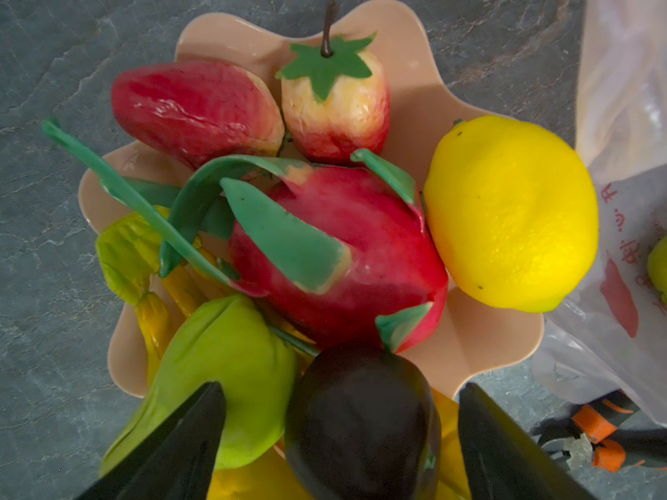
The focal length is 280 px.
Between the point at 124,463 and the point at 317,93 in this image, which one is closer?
the point at 124,463

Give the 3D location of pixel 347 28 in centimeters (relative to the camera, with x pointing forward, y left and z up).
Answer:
(13.9, -0.7, 10.5)

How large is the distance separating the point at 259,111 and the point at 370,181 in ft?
0.203

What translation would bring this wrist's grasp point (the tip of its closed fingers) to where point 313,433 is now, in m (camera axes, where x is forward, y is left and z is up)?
(0.003, 0.008, -0.011)

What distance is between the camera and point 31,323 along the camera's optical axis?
0.228 meters

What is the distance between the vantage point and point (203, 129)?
12.3 cm

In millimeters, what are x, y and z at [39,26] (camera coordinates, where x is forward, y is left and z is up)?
(199, 210, 149)

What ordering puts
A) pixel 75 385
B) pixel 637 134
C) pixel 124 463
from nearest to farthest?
pixel 124 463 → pixel 637 134 → pixel 75 385

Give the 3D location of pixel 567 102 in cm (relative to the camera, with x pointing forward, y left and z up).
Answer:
(20.2, -17.5, 10.3)

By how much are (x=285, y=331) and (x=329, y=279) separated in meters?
0.035

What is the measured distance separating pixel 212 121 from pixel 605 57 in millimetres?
277

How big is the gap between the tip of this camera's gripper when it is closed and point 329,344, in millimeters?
34

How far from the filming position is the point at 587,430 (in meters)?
0.220

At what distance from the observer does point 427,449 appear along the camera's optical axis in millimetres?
96

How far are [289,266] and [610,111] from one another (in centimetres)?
26.4

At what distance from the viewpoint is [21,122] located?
0.683 feet

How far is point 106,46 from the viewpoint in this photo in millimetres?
201

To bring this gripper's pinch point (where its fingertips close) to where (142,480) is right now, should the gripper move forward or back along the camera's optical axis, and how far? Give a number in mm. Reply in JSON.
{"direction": "back", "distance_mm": 33}

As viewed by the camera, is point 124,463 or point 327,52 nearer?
point 124,463

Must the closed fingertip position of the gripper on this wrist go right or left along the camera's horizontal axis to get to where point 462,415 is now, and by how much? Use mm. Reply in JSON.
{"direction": "right", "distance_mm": 41}

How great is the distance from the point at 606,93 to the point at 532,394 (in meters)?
0.227

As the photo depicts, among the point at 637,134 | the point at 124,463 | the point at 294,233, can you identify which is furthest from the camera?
the point at 637,134

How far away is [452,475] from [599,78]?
0.267 m

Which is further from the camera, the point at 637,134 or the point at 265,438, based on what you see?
the point at 637,134

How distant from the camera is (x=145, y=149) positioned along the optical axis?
154mm

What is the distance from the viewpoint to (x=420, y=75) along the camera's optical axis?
151 mm

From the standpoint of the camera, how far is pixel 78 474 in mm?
244
